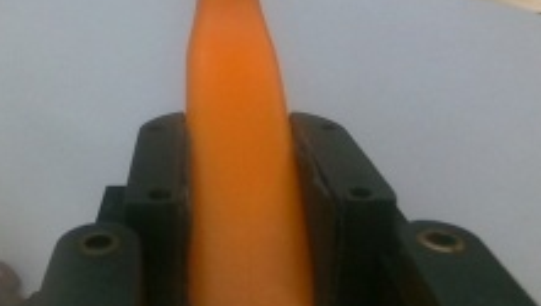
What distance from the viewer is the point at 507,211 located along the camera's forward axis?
221 mm

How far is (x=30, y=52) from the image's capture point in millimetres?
269

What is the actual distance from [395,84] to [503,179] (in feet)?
0.222

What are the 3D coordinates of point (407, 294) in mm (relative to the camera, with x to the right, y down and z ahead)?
(16, 17, 68)

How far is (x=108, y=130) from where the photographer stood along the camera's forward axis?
233mm

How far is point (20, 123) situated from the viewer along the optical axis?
0.759 ft

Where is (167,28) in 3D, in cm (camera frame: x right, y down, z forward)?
(-5.8, -7.0, 29.2)

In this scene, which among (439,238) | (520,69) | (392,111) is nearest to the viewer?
(439,238)

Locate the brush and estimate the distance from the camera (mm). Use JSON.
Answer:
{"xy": [228, 79], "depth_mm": 90}

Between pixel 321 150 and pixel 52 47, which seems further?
pixel 52 47

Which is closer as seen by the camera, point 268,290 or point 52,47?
point 268,290

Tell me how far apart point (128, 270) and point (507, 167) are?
209 millimetres

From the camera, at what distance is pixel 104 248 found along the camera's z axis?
70 millimetres

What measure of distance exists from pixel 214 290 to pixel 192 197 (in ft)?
0.055

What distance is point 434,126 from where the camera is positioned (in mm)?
252

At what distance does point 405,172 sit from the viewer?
23.0 centimetres

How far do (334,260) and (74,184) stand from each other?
0.158m

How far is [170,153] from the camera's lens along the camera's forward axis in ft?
0.298
